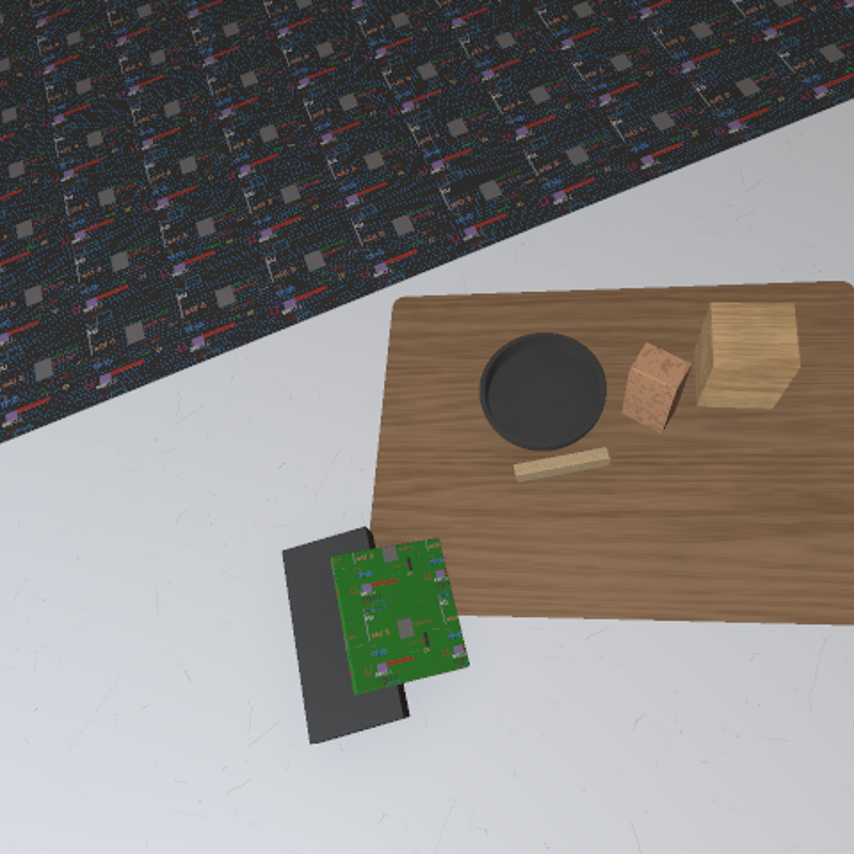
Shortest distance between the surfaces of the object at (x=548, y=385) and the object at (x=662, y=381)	1.3 centimetres
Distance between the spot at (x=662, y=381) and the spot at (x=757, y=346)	7.0 centimetres
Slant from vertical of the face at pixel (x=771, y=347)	90 degrees
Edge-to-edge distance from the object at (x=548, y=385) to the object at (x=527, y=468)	0.7 centimetres
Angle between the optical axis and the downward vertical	25 degrees
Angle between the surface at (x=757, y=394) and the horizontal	90 degrees
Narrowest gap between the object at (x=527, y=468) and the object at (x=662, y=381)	3.4 centimetres
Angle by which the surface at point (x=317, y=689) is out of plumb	90 degrees
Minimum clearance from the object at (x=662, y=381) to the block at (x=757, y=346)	1.5 centimetres
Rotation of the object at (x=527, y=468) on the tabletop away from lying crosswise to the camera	7 degrees
